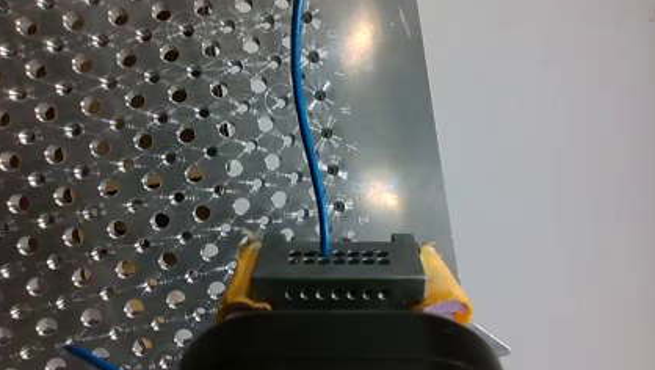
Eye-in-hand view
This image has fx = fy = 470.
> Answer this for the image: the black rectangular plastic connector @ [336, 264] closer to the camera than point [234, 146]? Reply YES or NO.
YES
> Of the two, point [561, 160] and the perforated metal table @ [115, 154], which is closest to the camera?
perforated metal table @ [115, 154]
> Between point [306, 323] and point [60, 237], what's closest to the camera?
point [306, 323]
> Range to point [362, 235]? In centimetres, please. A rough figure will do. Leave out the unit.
25
